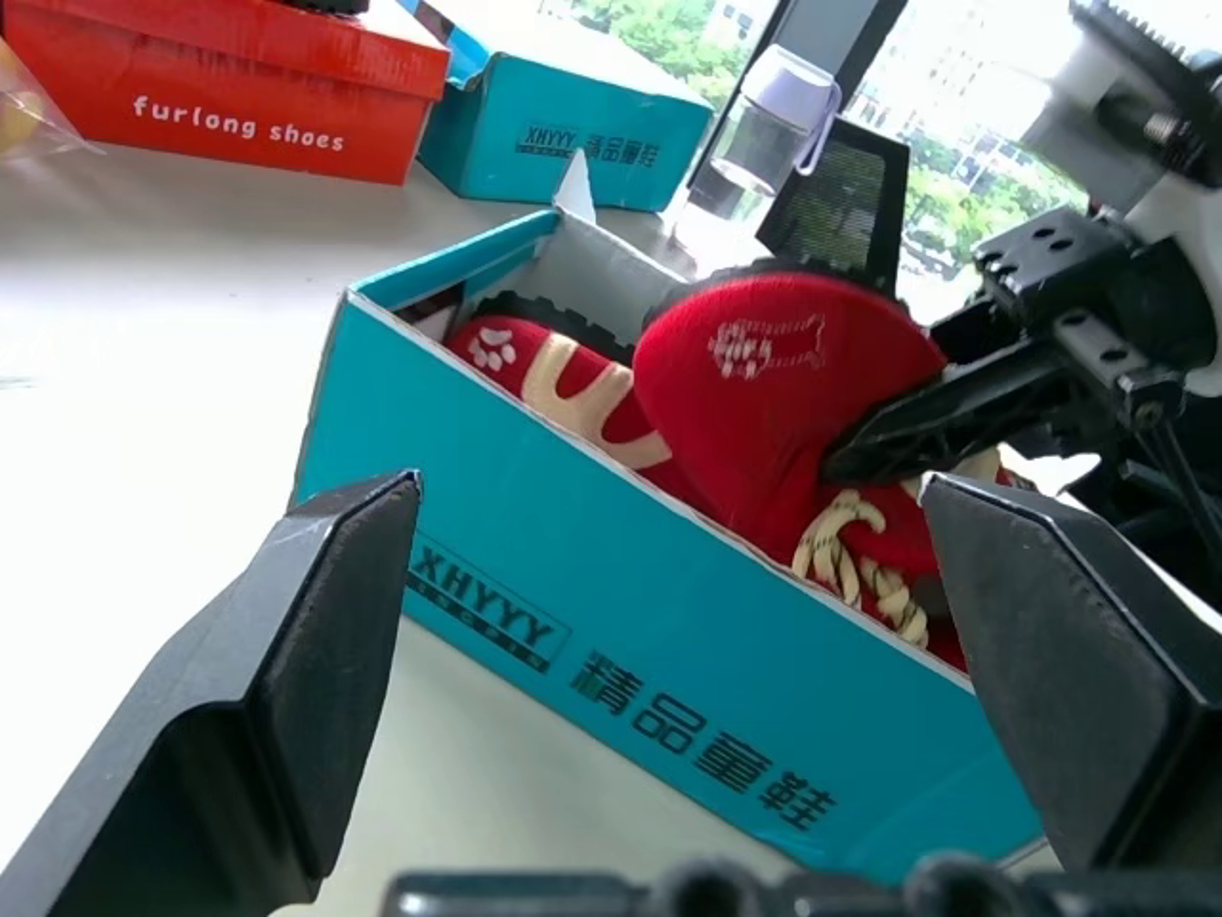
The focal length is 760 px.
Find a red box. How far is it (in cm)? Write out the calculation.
Pixel: (239, 81)
Endpoints: (48, 91), (440, 91)
Apparent span = 440 − 48 = 392 px
Physical span ≈ 15.2 cm
Distance = focal length × physical span ÷ apparent span = 760 × 15.2 ÷ 392 = 29.5 cm
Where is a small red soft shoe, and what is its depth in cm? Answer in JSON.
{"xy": [575, 386], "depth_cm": 19.9}
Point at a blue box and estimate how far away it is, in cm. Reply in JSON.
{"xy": [541, 86], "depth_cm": 39.2}
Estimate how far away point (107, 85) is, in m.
0.265
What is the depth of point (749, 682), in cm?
16.7
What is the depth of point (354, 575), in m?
0.078
